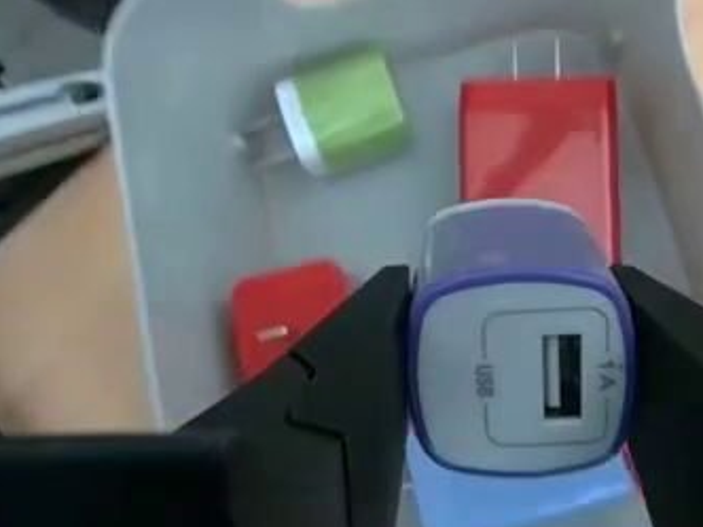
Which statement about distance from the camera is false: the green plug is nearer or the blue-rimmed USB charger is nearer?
the green plug is nearer
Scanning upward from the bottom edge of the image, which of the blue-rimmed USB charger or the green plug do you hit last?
the green plug
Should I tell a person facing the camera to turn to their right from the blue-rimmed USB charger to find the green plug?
yes
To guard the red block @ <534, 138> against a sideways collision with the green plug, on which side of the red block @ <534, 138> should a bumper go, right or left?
left
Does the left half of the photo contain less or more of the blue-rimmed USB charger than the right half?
less
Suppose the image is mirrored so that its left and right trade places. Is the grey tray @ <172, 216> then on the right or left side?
right
